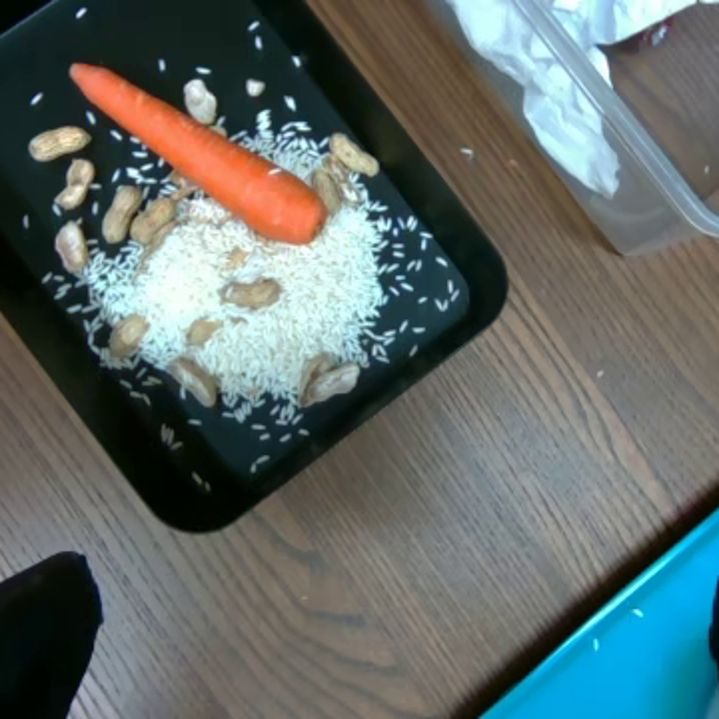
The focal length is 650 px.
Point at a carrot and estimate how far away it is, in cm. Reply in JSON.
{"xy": [196, 150], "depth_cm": 28.8}
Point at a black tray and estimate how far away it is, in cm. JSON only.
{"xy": [406, 340], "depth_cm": 32.0}
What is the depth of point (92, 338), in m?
0.308
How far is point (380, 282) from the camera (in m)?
0.318
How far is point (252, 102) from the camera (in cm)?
31.9
